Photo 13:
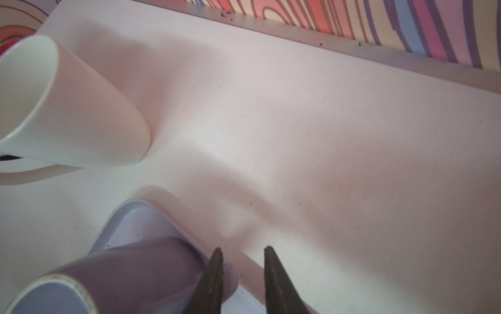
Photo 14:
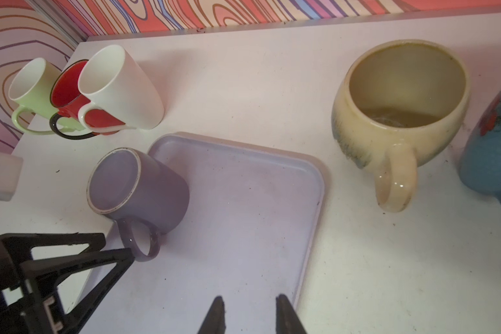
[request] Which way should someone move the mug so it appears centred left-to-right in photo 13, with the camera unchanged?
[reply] right
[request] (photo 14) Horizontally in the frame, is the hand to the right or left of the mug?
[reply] right
